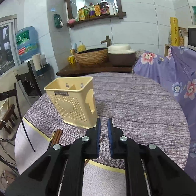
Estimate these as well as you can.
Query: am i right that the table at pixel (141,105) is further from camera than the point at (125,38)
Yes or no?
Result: no
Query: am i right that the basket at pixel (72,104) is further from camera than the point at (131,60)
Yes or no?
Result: no
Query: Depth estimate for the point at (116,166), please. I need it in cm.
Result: 18.2 centimeters
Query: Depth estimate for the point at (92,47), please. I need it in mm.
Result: 1109 millimeters
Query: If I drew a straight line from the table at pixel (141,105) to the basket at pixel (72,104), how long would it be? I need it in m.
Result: 0.258 meters
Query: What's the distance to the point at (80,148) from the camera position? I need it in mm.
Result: 67 millimeters
